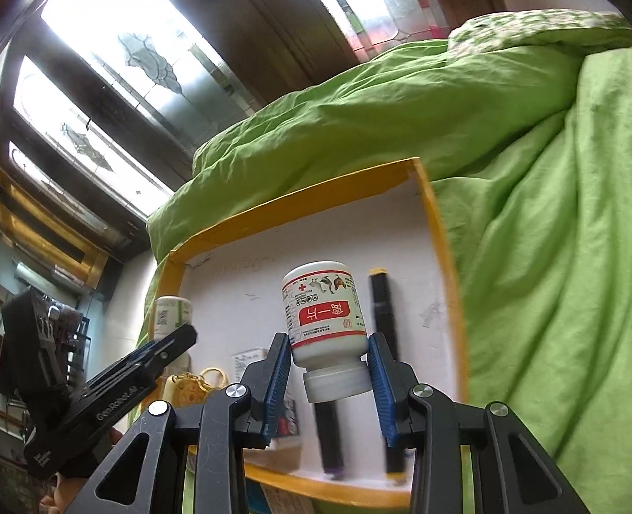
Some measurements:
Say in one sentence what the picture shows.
The picture shows a gripper holding a small white bottle above a shallow tray of assorted items on green fabric.
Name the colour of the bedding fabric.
Bright green
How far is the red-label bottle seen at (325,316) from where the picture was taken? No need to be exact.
Approximately 0.10 metres.
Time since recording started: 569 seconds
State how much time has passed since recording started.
569 seconds have passed since recording started.
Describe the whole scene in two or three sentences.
A black gripper holds a white bottle with a red label, cap downwards, over a white tray with a yellow-orange rim. The tray rests on rumpled green fabric and holds other small items, including dark marker-like sticks and another white bottle. Dark-framed decorative glass panels are visible in the background.
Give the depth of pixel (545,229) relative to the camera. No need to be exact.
Approximately 0.13 metres.
